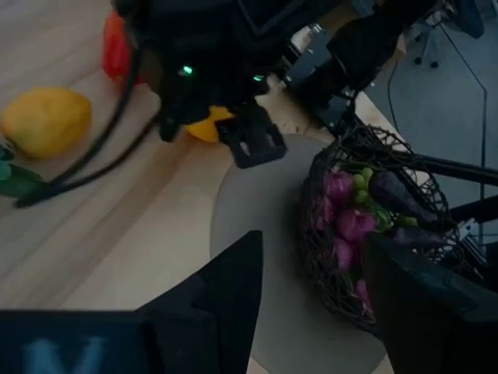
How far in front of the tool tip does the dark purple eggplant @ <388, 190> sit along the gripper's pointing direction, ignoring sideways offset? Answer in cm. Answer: Approximately 29.5 cm.
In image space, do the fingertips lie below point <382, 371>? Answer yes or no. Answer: No.
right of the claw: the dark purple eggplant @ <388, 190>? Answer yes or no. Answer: Yes.
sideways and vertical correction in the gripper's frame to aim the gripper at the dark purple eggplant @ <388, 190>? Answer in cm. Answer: Right 11.6 cm and down 8.7 cm.
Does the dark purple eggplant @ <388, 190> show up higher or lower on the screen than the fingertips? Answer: Higher.
